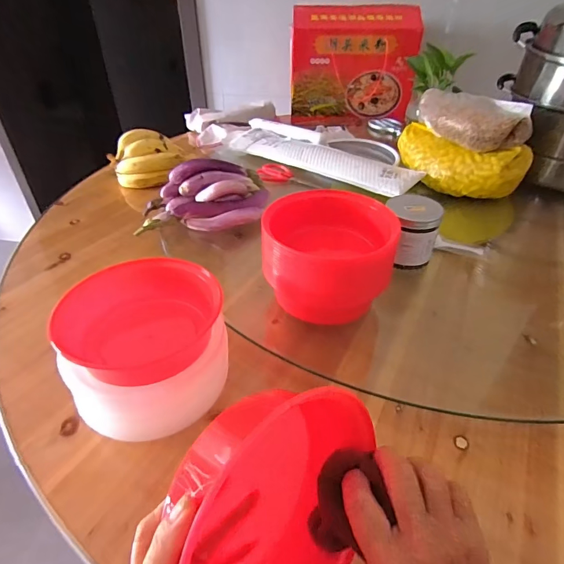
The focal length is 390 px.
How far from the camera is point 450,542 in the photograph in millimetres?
237

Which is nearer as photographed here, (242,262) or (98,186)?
(242,262)

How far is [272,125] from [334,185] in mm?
336

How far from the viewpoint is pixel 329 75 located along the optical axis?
1189mm

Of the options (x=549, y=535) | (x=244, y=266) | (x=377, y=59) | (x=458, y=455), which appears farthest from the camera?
(x=377, y=59)

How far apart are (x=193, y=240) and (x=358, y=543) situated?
586 millimetres

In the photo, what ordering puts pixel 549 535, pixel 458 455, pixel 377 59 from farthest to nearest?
pixel 377 59 → pixel 458 455 → pixel 549 535

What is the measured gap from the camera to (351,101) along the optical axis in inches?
48.30

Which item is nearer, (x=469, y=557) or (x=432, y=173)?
(x=469, y=557)

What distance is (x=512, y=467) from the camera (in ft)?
1.296

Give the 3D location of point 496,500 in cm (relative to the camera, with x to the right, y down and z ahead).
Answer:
(20.4, 20.8, 37.0)

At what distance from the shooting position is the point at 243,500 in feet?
0.888

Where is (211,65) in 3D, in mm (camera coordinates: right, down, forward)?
(-263, -801, 1440)

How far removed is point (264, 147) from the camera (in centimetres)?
95.8

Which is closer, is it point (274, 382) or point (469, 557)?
point (469, 557)

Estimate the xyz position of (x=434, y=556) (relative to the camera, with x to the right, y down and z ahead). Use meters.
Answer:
(0.091, 0.164, 0.232)

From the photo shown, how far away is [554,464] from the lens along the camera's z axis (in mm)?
397

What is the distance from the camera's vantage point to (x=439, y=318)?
1.823ft

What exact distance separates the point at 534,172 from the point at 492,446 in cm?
71.0

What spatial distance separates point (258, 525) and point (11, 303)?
51.9 centimetres

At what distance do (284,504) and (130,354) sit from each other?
0.227 meters

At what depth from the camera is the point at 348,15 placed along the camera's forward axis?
3.709ft

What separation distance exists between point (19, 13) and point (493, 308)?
2.453 meters
